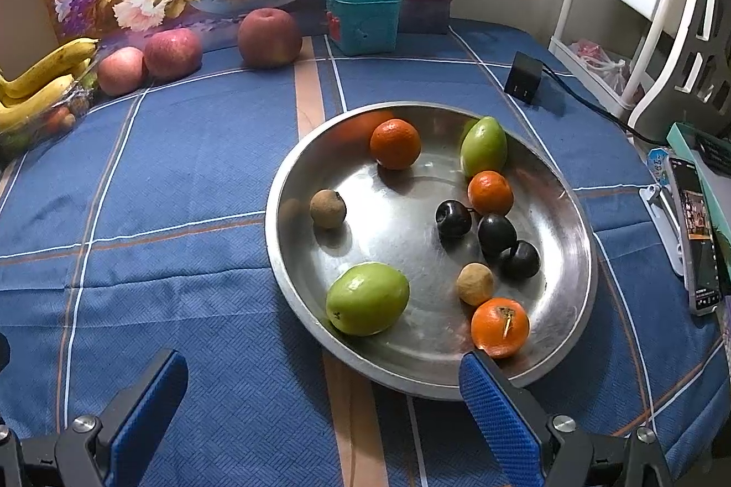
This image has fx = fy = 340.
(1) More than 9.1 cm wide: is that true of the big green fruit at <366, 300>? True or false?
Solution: False.
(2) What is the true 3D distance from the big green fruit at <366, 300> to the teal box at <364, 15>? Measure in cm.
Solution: 33.2
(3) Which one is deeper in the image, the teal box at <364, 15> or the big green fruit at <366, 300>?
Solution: teal box
